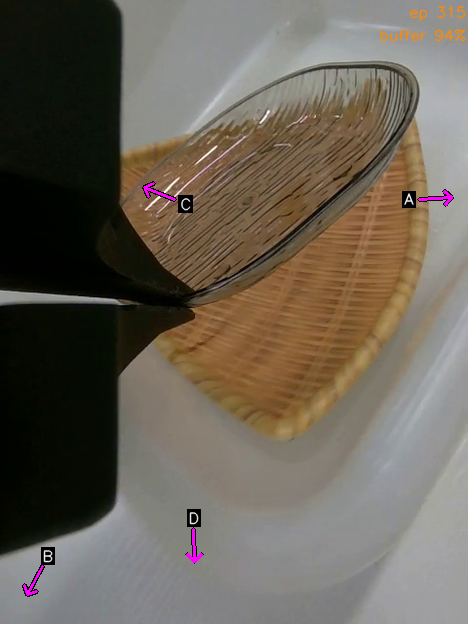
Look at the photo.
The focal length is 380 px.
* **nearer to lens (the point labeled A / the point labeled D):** The point labeled D.
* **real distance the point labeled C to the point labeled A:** 19.3 cm.
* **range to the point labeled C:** 20.6 cm.
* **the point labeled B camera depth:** 22.1 cm.
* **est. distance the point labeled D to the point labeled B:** 10.5 cm.
